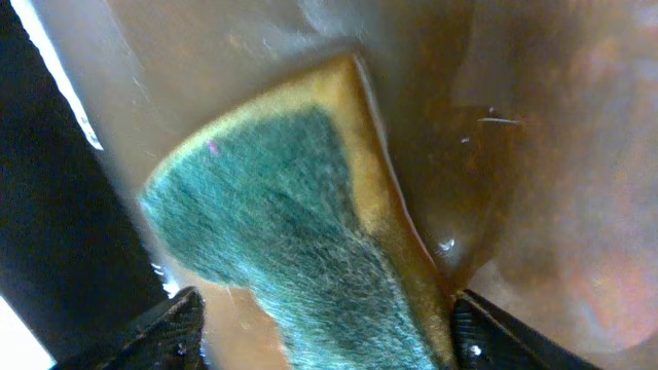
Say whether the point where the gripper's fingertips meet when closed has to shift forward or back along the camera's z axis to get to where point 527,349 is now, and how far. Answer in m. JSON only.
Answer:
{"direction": "back", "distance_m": 0.034}

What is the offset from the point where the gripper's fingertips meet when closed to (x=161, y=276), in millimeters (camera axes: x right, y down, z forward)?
(-58, -2, 22)

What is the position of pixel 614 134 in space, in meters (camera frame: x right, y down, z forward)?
(0.065, -0.011, 0.075)

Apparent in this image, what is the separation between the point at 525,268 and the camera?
0.307 feet

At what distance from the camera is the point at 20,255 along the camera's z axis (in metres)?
0.08

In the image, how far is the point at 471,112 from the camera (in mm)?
78

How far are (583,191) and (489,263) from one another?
0.098ft

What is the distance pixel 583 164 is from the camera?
7.9cm

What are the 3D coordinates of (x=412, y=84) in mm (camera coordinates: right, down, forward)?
(20, -23, 78)

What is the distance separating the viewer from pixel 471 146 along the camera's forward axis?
8.2cm

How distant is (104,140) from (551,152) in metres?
0.12

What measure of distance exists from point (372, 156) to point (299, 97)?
0.074 feet

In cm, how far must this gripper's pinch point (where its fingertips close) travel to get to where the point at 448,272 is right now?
3.8

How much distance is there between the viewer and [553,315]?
0.324 feet

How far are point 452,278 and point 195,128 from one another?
0.09 metres

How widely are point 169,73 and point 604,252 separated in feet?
0.41

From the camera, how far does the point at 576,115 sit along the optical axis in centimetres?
7.4

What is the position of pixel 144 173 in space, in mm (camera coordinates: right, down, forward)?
(-56, -3, 102)

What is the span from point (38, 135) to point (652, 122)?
0.15 m

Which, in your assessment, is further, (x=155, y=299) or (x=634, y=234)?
(x=155, y=299)

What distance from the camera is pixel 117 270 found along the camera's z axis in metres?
0.10

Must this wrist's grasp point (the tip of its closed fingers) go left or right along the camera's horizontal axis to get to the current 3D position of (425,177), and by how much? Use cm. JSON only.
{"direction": "right", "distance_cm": 2.6}

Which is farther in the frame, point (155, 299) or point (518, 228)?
point (155, 299)

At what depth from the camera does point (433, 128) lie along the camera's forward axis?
0.267 feet
